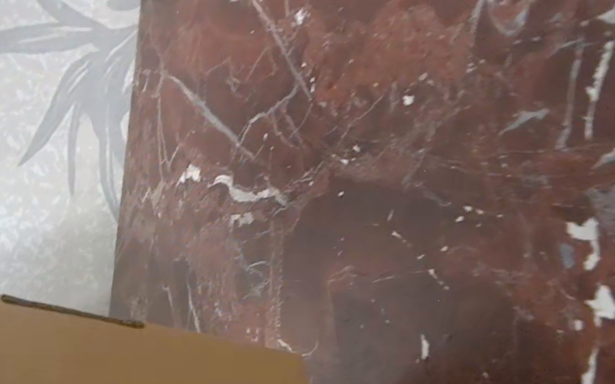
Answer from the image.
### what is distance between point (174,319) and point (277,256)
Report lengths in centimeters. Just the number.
18.9

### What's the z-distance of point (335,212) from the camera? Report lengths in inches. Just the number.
12.2

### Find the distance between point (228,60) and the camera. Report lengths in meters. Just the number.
0.445

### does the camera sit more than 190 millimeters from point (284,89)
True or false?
true

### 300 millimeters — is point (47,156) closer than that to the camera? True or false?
false

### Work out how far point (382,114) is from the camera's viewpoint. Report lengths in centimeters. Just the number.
28.5

